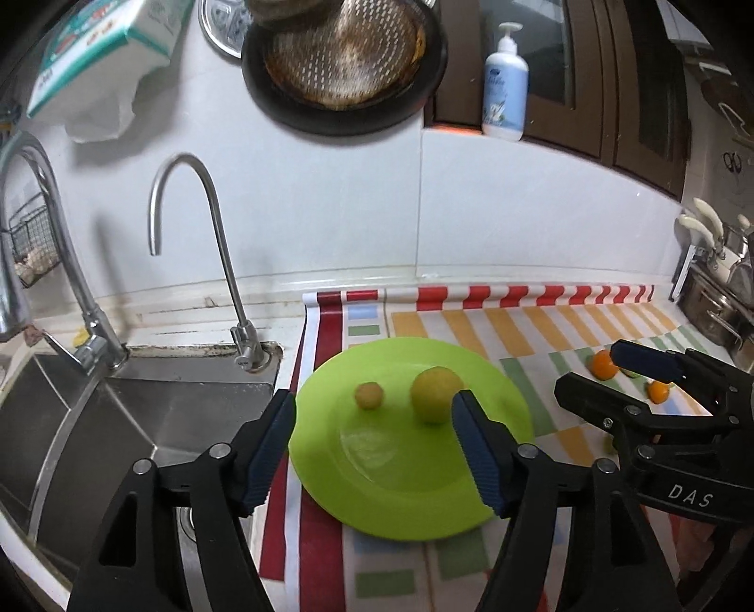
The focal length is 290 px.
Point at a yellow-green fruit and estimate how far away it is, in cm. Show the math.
Position in the image: (433, 390)
Edges: (421, 420), (446, 368)
Apparent size = sqrt((446 - 421)^2 + (420 - 368)^2) = 58 px
True size ≈ 5.1 cm
Depth = focal length * true size / apparent size = 290 * 5.1 / 58 = 25.5 cm
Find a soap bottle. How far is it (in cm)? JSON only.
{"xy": [509, 126], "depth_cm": 28.8}
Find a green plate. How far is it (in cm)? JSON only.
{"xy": [394, 477], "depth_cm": 20.9}
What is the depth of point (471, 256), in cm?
39.1
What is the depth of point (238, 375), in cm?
33.1
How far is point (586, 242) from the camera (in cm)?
38.2
